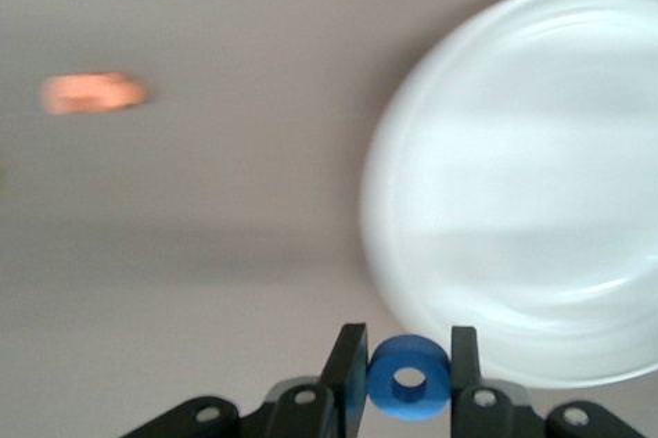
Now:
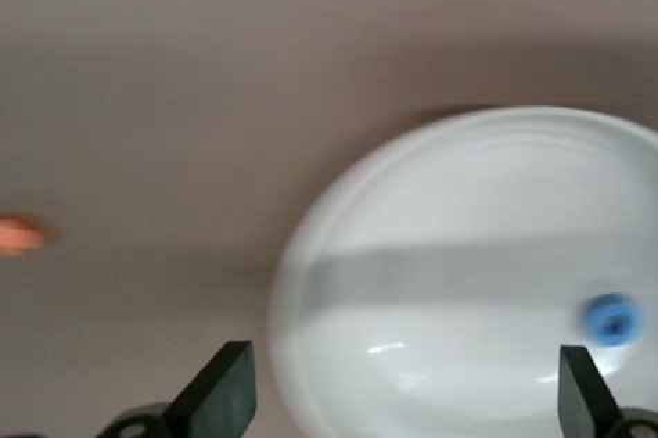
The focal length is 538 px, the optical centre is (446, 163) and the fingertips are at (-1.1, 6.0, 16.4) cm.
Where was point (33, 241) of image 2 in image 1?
[132, 96]
